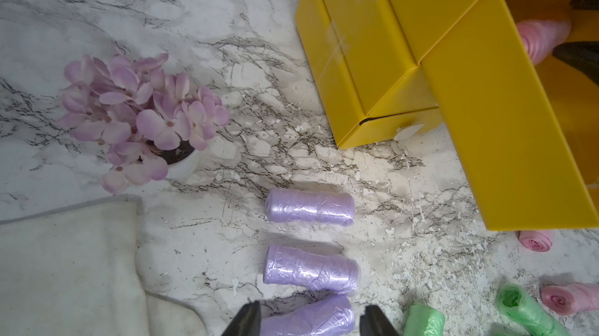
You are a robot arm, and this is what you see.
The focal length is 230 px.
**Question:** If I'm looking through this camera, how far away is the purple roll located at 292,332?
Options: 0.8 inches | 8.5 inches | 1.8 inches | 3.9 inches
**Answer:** 8.5 inches

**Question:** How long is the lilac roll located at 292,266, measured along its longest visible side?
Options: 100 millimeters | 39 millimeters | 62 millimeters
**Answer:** 100 millimeters

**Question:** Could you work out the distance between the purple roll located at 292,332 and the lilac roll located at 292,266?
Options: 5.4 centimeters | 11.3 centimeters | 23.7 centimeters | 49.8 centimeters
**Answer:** 5.4 centimeters

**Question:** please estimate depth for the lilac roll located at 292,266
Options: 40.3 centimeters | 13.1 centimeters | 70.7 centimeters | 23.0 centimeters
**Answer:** 23.0 centimeters

